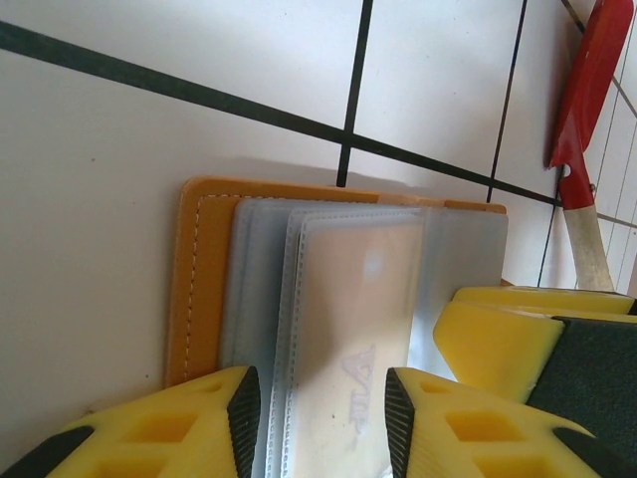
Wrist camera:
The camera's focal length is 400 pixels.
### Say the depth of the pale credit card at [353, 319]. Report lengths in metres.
0.107 m

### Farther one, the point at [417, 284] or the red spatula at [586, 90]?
The red spatula at [586, 90]

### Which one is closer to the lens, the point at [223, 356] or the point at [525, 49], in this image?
The point at [223, 356]

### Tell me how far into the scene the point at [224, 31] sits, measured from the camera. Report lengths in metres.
0.081 m

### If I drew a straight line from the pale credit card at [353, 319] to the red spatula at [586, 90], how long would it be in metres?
0.209 m

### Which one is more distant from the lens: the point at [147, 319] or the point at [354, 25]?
The point at [354, 25]

